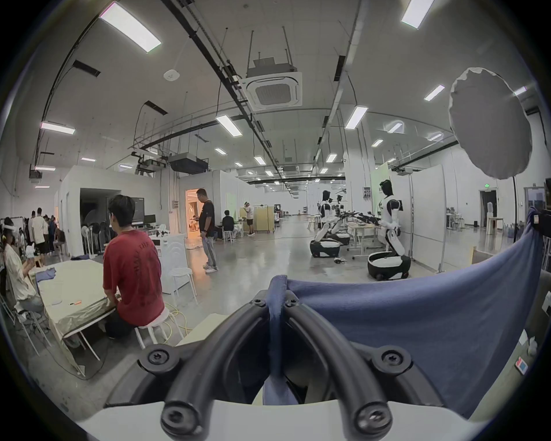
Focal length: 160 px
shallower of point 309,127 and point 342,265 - Point 342,265.
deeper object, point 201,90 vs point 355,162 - Point 355,162.
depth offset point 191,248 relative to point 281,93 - 2.81 m.
